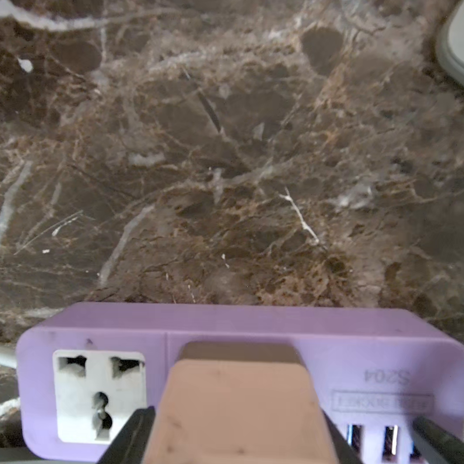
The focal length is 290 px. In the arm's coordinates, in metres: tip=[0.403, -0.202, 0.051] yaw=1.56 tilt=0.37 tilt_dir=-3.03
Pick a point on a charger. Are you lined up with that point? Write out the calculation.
Charger: at (240, 446)
Spot straight below the gripper: (230, 367)
Offset right in the picture ≈ 0.005 m
Offset up in the picture ≈ 0.018 m (as if seen from straight overhead; perspective puts the point's pixel below the landing spot)
Picture right, in the arm's axes = (cos(yaw), sin(yaw)) = (cos(1.56), sin(1.56)) = (0.011, 1.000)
Picture up, in the arm's axes = (-sin(yaw), cos(yaw)) = (-1.000, 0.011)
Move = offset right × picture right + offset up × picture up = 0.005 × (0.011, 1.000) + 0.018 × (-1.000, 0.011) = (-0.018, 0.005) m
Goal = tip + move = (0.403, -0.202) + (-0.018, 0.005) = (0.385, -0.197) m
Length of the move = √((-0.018)² + 0.005²) = 0.019 m
Lined up (within 0.02 m)? 0.019 < 0.02, so yes
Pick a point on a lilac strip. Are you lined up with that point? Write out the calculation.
Lilac strip: at (378, 342)
Spot straight below the gripper: (230, 367)
Offset right in the picture ≈ 0.051 m
Offset up in the picture ≈ 0.024 m
Picture right, in the arm's axes = (cos(yaw), sin(yaw)) = (cos(1.56), sin(1.56)) = (0.011, 1.000)
Picture up, in the arm's axes = (-sin(yaw), cos(yaw)) = (-1.000, 0.011)
Move = offset right × picture right + offset up × picture up = 0.051 × (0.011, 1.000) + 0.024 × (-1.000, 0.011) = (-0.023, 0.051) m
Goal = tip + move = (0.403, -0.202) + (-0.023, 0.051) = (0.380, -0.151) m
Length of the move = √((-0.023)² + 0.051²) = 0.056 m
Lined up (within 0.02 m)? 0.056 ≥ 0.02, so no
